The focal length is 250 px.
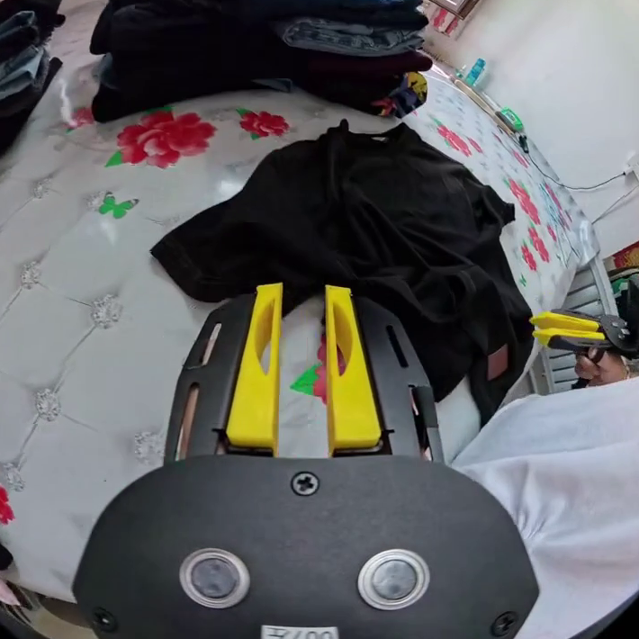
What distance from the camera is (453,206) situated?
0.385 metres

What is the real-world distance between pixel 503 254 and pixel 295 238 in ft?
1.411

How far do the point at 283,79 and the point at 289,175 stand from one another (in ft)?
0.844

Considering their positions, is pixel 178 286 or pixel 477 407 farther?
pixel 477 407

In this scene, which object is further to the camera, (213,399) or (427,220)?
(427,220)

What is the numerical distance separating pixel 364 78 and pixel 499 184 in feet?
1.695

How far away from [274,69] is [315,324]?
434mm

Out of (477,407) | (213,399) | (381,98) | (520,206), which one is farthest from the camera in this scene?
(520,206)

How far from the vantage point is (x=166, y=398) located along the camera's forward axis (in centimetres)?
19.3

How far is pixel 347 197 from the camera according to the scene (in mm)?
281

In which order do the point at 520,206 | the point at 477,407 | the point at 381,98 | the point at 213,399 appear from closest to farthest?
the point at 213,399
the point at 477,407
the point at 381,98
the point at 520,206

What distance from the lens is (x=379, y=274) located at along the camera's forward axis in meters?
0.270

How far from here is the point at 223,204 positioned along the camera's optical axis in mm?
246

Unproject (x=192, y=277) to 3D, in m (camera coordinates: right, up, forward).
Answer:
(-0.118, 0.037, 0.215)

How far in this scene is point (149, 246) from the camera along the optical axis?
216mm

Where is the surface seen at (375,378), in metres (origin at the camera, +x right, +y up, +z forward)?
(0.018, -0.019, 0.081)

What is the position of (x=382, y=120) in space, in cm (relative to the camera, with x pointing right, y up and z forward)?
(14.3, 42.4, 43.1)

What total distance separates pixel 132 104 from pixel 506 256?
2.329 feet

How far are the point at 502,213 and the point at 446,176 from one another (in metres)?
0.156

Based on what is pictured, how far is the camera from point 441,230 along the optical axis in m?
0.337

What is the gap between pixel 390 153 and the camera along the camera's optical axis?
0.367 meters

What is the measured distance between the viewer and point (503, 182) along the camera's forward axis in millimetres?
602

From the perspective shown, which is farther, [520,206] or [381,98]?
[520,206]
